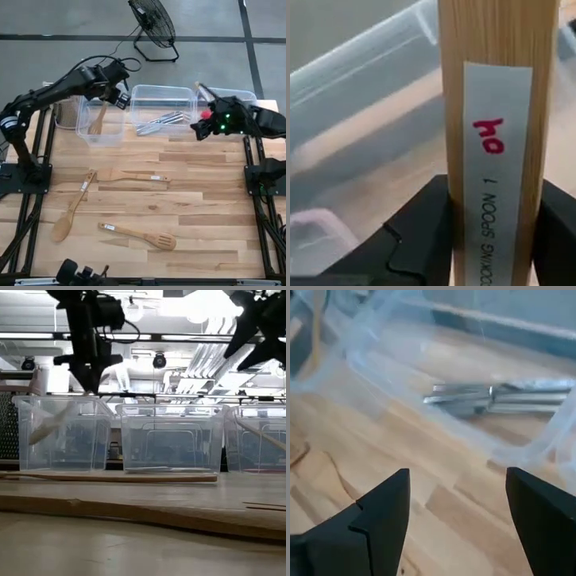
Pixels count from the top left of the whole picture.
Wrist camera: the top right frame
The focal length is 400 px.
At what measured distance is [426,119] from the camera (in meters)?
0.315

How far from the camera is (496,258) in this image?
3.61 inches

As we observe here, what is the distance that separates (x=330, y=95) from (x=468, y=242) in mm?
264

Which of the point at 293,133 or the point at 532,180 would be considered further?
the point at 293,133

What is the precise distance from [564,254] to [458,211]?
24mm

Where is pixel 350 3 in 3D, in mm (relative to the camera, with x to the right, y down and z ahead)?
(-273, -468, 1331)

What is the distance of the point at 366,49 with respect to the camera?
0.327m

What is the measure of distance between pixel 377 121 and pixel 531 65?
25.8 cm

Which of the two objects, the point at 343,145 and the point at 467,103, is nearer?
the point at 467,103

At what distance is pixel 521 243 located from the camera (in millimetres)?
88

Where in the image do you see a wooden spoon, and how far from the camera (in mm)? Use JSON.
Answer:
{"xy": [496, 94], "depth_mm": 72}

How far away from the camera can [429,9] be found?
32.3cm

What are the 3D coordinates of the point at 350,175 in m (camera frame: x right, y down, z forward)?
(-0.066, 0.026, 0.326)

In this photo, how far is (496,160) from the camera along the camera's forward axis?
0.079 m

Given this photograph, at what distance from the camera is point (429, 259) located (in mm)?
67

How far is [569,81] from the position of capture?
300 mm

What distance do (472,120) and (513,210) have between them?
22mm
